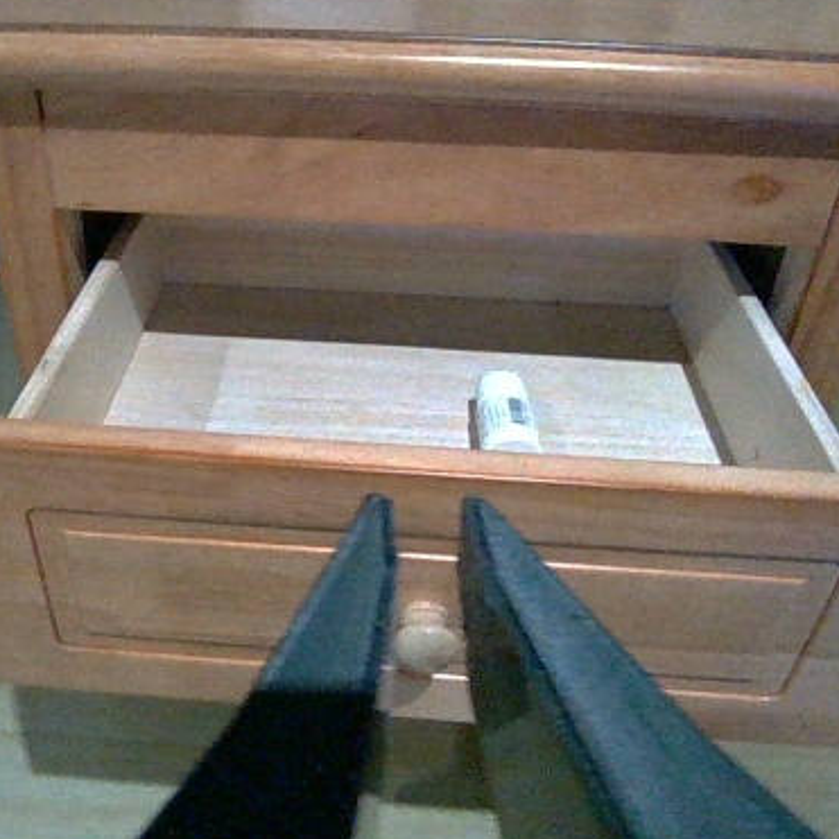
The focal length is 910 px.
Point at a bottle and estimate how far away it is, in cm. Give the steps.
Position in the image: (503, 405)
Endpoints: (476, 411), (532, 411)
Span in pixels = 532 - 476 = 56 px
Physical span ≈ 2.9 cm
Depth = focal length * physical span / span in pixels = 910 * 2.9 / 56 = 47.1 cm
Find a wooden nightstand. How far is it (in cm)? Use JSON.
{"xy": [412, 170], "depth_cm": 42.0}
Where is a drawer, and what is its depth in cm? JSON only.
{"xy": [240, 378], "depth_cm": 51.5}
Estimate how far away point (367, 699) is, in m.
0.07
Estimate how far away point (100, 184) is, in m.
0.44
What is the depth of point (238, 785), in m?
0.06
